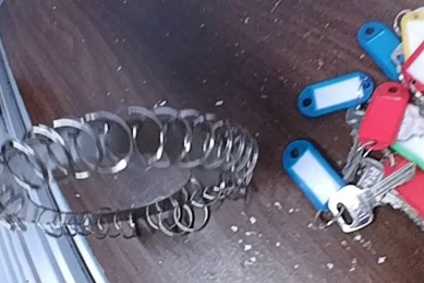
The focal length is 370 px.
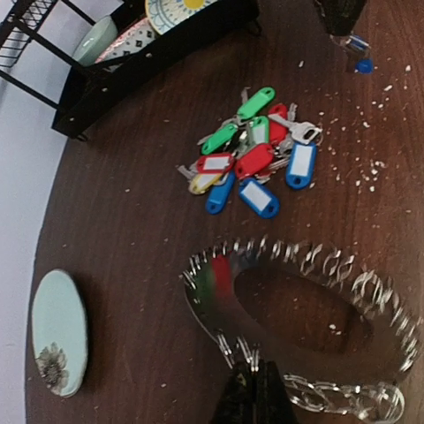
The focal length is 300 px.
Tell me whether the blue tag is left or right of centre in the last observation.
right
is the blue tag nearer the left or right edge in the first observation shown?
right
